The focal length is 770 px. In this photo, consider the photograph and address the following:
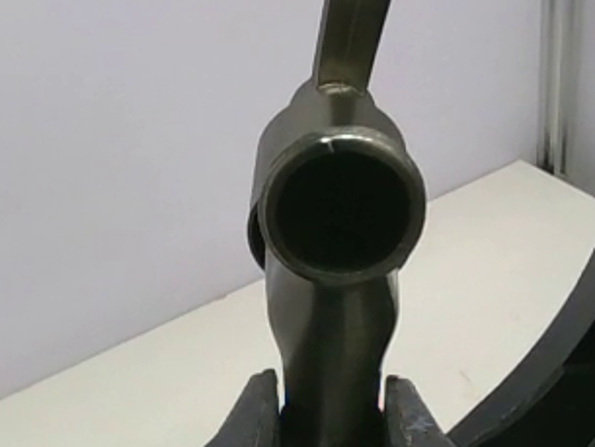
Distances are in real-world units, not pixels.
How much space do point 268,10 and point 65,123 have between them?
197mm

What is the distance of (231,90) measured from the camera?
0.699 metres

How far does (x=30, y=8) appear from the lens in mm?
594

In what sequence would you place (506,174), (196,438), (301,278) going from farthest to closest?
(506,174) → (196,438) → (301,278)

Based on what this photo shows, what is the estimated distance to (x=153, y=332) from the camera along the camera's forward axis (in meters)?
0.752

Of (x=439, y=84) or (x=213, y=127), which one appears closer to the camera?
(x=213, y=127)

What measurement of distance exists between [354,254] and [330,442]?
1.44 inches

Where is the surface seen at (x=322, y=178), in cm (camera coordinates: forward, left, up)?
(9.9, -0.3, 0.6)

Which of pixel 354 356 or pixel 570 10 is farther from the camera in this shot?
pixel 570 10

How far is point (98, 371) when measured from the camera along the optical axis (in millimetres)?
718

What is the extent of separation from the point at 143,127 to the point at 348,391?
22.93 inches

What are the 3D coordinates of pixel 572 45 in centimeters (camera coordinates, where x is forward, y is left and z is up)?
(84.4, -30.2, 19.4)

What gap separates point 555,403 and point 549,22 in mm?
777

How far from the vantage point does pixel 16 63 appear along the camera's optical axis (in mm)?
604

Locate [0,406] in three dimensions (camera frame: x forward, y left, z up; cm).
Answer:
(70.1, 27.0, -16.8)

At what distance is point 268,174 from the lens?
3.93 inches

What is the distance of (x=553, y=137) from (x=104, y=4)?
53.8 centimetres

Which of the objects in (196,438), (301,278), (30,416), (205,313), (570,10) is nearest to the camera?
(301,278)

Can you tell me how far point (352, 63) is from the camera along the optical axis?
116mm

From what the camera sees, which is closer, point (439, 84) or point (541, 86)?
point (439, 84)

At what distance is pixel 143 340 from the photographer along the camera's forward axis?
0.746 metres

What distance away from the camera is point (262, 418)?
0.117m

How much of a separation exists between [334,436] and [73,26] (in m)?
0.554
